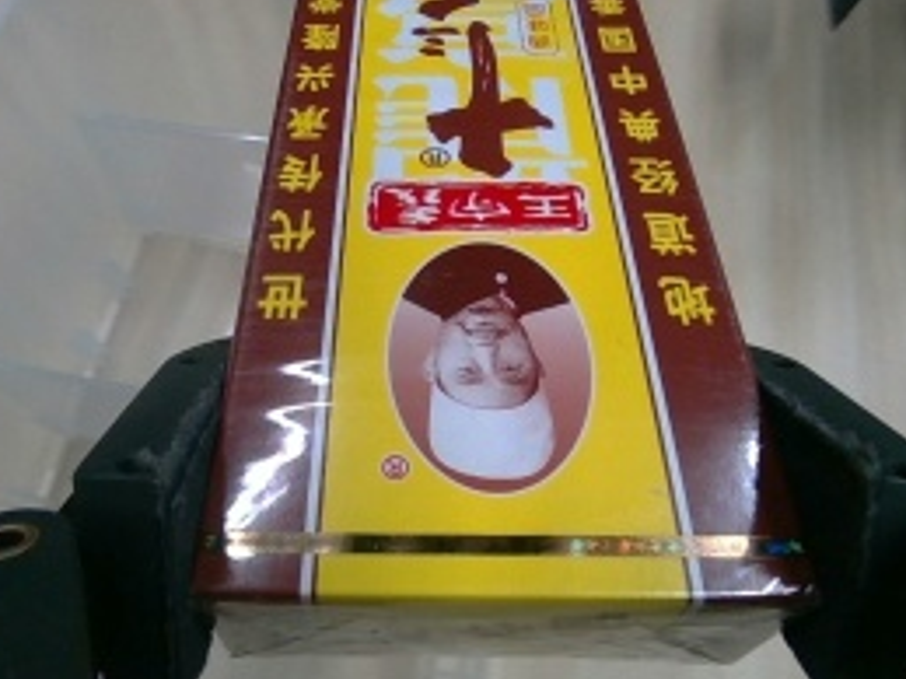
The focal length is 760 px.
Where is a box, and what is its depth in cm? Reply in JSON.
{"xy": [498, 491], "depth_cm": 7.1}
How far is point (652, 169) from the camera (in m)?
0.096
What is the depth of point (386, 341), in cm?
8.1
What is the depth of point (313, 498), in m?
0.071
